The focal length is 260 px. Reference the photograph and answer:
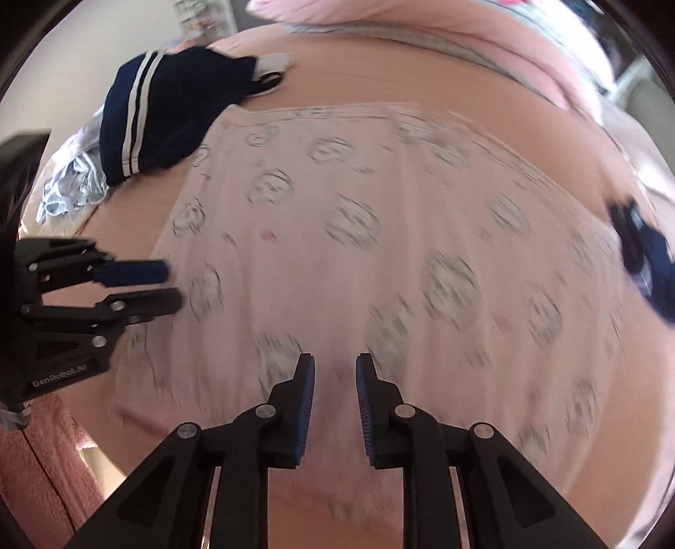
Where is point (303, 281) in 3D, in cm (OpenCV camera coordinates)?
(-2.1, -0.7, 15.9)

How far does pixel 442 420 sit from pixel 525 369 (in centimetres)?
6.4

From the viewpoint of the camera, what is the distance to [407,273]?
0.511ft

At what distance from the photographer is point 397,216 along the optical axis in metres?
0.173

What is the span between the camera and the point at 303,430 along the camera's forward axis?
0.075 metres

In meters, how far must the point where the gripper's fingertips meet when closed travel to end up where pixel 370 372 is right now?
0.035

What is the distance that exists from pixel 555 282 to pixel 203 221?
28.1cm

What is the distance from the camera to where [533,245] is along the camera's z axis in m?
0.157

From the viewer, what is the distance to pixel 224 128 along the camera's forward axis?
24.5 centimetres

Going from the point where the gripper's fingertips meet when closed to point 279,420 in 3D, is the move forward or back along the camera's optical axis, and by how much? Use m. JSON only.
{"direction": "back", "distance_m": 0.056}

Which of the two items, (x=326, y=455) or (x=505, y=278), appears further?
(x=505, y=278)

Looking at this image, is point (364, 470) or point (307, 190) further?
point (307, 190)

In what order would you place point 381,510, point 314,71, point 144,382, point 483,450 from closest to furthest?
point 483,450
point 381,510
point 144,382
point 314,71

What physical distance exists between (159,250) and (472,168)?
28.2cm

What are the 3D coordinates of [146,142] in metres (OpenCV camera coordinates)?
(-0.222, -0.173, 0.201)

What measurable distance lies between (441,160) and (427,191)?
0.046 meters

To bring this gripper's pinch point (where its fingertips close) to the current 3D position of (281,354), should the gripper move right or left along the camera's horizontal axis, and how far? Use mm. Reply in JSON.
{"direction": "left", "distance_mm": 33}

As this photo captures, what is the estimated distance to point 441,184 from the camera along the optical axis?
18.2cm

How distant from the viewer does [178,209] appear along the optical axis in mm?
198

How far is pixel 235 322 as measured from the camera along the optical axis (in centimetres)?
15.3

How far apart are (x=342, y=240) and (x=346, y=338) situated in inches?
2.51

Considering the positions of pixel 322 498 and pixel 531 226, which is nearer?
pixel 322 498

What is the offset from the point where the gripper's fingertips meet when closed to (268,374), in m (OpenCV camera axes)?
(-0.041, 0.010, 0.010)

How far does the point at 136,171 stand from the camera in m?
0.221

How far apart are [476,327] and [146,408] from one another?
227 mm

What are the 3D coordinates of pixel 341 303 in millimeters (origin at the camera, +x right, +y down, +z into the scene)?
(2, 6, 152)

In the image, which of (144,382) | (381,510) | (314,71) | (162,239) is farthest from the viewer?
(314,71)
